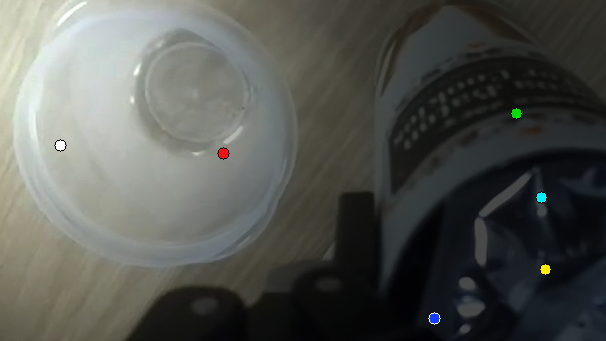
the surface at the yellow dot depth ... 5.2 inches
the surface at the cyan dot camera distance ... 5.1 inches
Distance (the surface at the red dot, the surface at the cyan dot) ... 8.5 inches
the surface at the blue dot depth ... 5.2 inches
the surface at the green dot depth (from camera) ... 5.7 inches
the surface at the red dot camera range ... 13.1 inches
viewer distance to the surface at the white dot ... 11.5 inches
